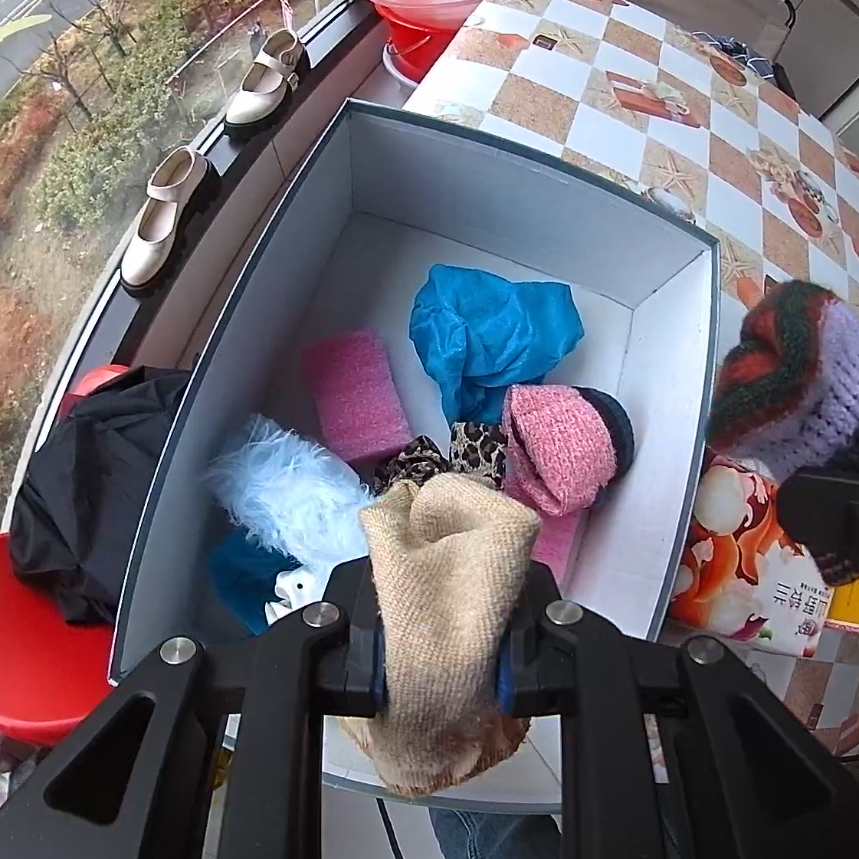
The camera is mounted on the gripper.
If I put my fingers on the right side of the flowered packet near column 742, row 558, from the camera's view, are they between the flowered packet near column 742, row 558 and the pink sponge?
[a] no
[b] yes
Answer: a
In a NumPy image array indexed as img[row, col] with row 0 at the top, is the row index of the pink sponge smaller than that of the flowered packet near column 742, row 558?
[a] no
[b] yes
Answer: b
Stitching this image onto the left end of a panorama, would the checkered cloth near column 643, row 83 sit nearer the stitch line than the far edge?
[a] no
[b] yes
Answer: b
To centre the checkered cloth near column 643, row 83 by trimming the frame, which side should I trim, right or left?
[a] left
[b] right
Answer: a
